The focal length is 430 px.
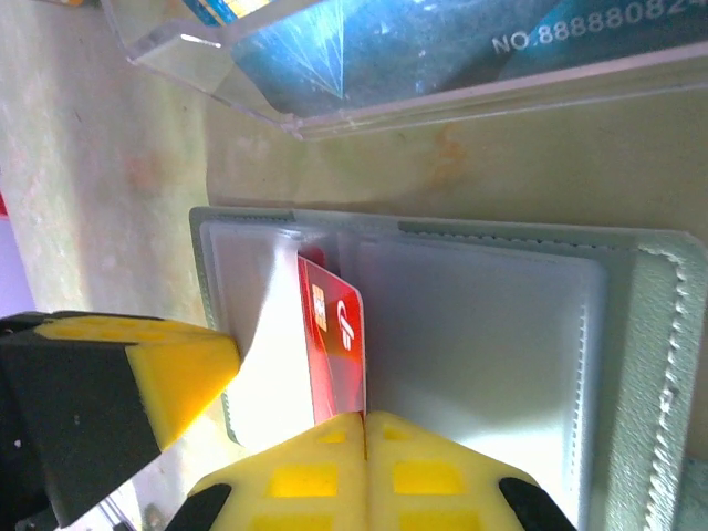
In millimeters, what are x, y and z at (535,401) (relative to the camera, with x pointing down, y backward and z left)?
(29, -93, -39)

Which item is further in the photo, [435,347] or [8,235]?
[8,235]

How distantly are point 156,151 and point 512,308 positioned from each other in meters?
0.17

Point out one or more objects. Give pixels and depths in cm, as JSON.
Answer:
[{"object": "light blue card", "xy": [376, 50], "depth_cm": 7.8}, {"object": "red card", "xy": [337, 342], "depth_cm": 11.1}, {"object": "holder", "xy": [653, 365], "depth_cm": 7.7}]

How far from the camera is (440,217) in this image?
100 mm

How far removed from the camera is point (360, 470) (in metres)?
0.07

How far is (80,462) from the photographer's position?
0.12 metres

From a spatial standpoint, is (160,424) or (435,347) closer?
(435,347)

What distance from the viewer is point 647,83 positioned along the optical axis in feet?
0.22

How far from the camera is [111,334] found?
5.56 inches

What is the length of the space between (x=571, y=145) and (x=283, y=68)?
60 millimetres

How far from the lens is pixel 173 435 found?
0.439 feet

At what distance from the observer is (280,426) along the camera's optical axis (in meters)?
0.16

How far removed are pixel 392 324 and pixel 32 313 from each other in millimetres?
136

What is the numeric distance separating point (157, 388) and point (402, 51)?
0.12 metres

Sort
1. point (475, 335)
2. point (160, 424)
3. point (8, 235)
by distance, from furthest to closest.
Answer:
point (8, 235)
point (160, 424)
point (475, 335)

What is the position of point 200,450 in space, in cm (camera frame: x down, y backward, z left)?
(10.5, -24.3, 8.9)

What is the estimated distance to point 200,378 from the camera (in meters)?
0.14
